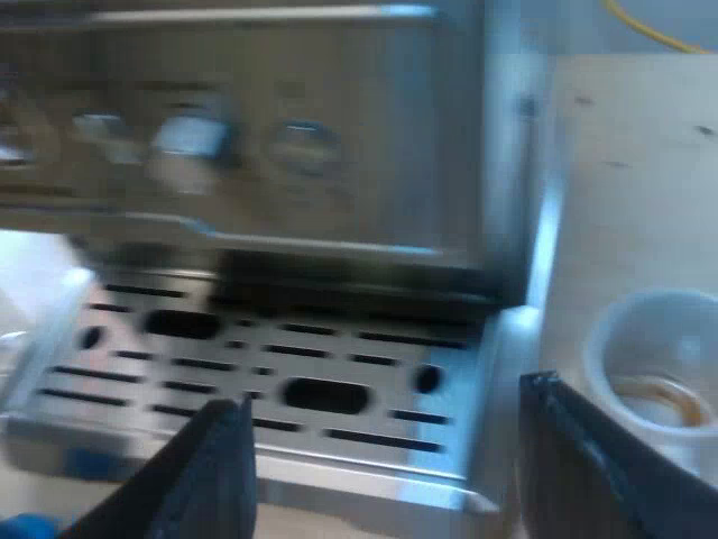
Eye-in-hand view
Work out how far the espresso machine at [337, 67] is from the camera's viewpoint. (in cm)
About 16.9 cm

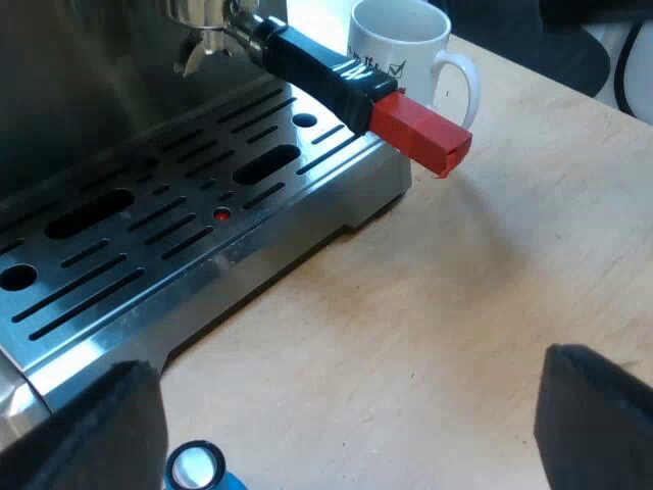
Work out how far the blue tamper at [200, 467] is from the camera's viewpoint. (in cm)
About 25.6 cm

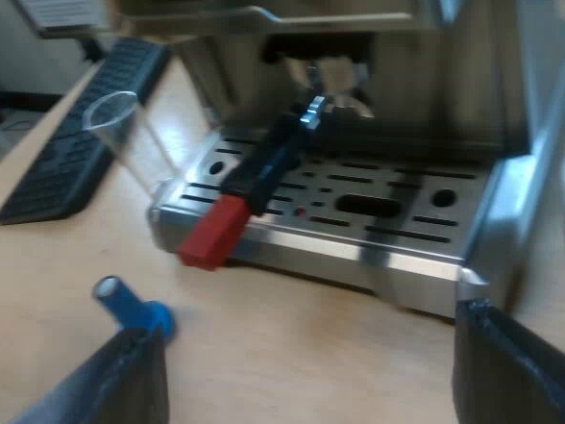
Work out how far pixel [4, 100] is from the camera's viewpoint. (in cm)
About 270.5 cm

